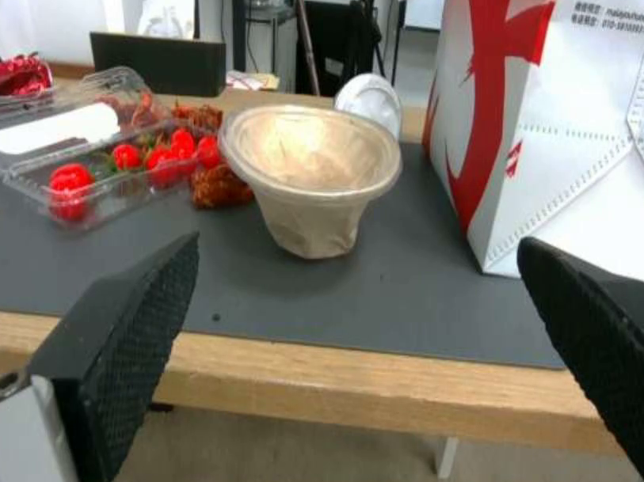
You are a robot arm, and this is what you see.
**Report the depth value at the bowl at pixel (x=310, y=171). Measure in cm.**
The camera is separated from the bowl at pixel (x=310, y=171) by 38.7 cm.

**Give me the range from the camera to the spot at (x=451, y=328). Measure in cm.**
Looking through the camera, the spot at (x=451, y=328) is about 27.2 cm away.

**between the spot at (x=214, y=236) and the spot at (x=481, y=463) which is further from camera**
Between the spot at (x=214, y=236) and the spot at (x=481, y=463), the more distant from the lens is the spot at (x=481, y=463).

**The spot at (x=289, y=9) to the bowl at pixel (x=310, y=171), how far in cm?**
The vector from the spot at (x=289, y=9) to the bowl at pixel (x=310, y=171) has a length of 211.2 cm.

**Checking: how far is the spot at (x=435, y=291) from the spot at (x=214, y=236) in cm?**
Between the spot at (x=435, y=291) and the spot at (x=214, y=236), the distance is 19.3 cm.

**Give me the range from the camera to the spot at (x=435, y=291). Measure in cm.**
The camera sees the spot at (x=435, y=291) at a depth of 30.3 cm.

